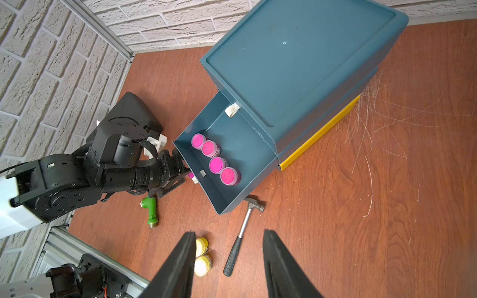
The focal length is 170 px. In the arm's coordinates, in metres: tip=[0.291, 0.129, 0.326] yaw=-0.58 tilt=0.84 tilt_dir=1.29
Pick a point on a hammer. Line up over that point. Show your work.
Hammer: pixel (254, 205)
Spot straight below the gripper: (273, 215)
Error right in the picture ≈ -0.041 m
Error up in the picture ≈ 0.021 m
Picture right, in the arm's axes = (cos(yaw), sin(yaw)) = (cos(-0.58), sin(-0.58)) = (0.836, -0.548)
Picture up, in the arm's axes = (-sin(yaw), cos(yaw)) = (0.548, 0.836)
Move = error right · picture right + error up · picture up = -0.041 · (0.836, -0.548) + 0.021 · (0.548, 0.836) = (-0.023, 0.040) m
Target = tip + move = (0.291, 0.129) + (-0.023, 0.040) = (0.268, 0.169) m
Length of the move = √((-0.023)² + 0.040²) = 0.046 m
Already lined up (within 0.02 m)? 0.046 ≥ 0.02, so no
